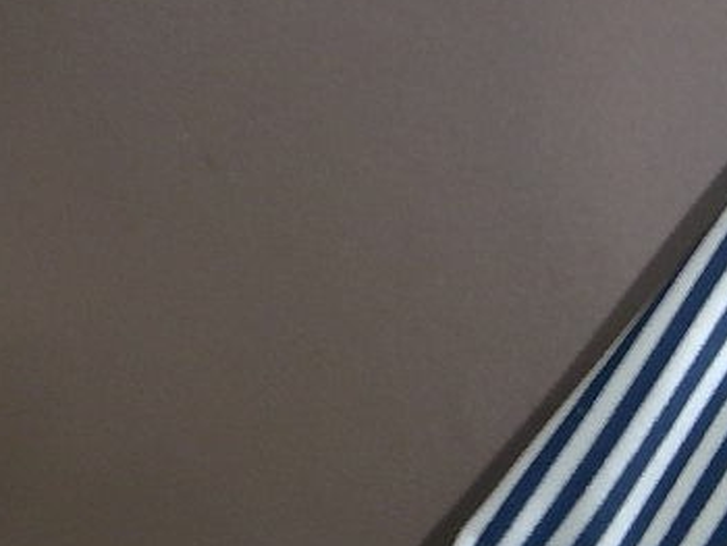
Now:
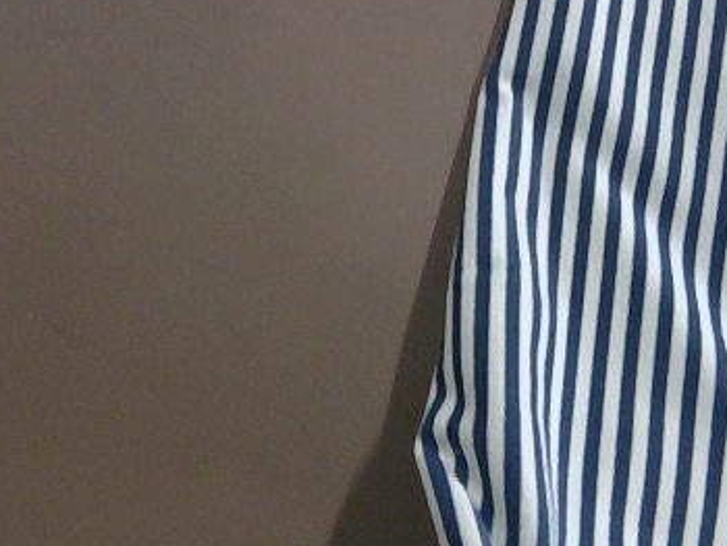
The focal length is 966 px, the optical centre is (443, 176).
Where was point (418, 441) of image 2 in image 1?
moved
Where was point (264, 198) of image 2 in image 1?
[497, 99]
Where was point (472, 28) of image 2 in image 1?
out of view
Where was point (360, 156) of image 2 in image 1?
[628, 94]
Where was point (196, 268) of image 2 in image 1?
[387, 150]
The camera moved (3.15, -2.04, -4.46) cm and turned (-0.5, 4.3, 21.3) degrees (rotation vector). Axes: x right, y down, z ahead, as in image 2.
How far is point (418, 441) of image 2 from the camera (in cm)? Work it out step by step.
Match in image 1: it moved, so can't triangulate
Estimated depth ≈ 20.2 cm
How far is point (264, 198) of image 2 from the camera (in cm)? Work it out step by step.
Match in image 1: (497, 99)
Lens distortion: small
Corrected for the turn = (497, 99) rotated by (0.5, -4.3, -21.3) degrees = (393, 90)
Parallax in x = 393 - 264 = 129 px
Pixels from centre = 393 - 443 = -50 px
Depth = (focal length × move right - pixels from centre × move ahead) / parallax = (966 × 3.15 - (-50) × (-4.46)) / 129 = (3042.9 - 223) / 129 = 2819.9 / 129 = 21.9 cm
